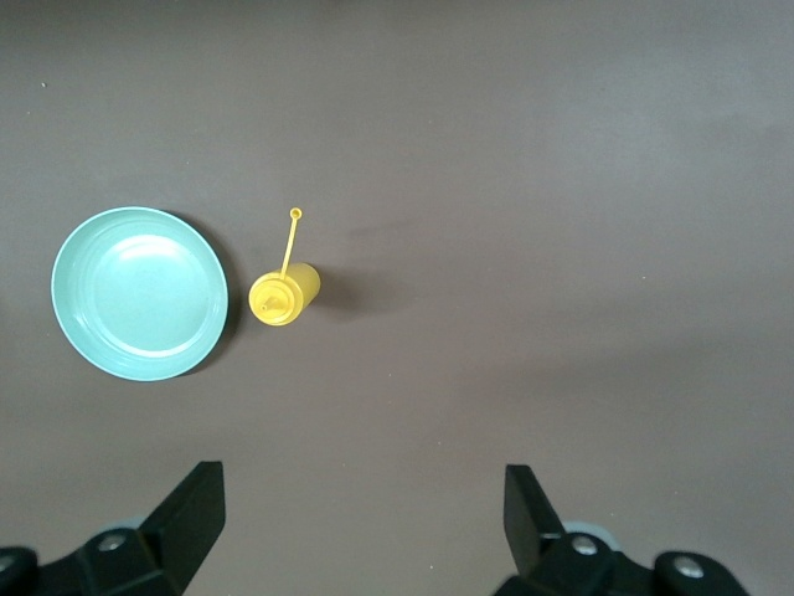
Q1. To get the mint green plate near (139, 282) over to the yellow squeeze bottle, would it have to go right or left in the image?
A1. Right.

Q2. Does the mint green plate near (139, 282) measure narrower than 40cm? True or false?
A2. True.

